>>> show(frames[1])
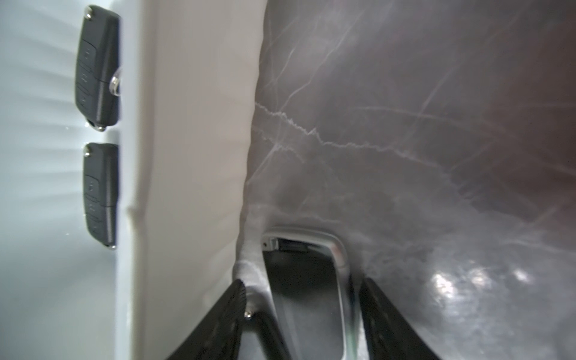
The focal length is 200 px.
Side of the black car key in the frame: left.
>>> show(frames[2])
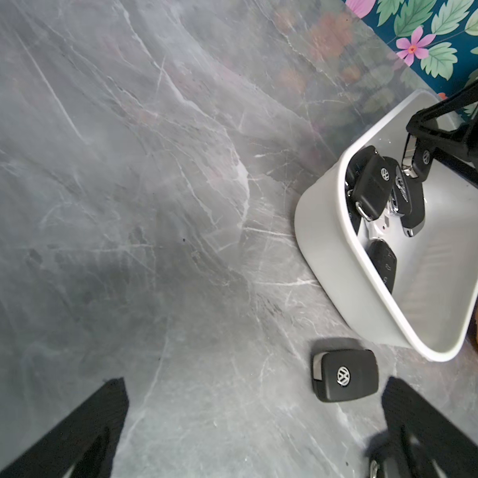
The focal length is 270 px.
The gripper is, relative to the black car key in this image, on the left.
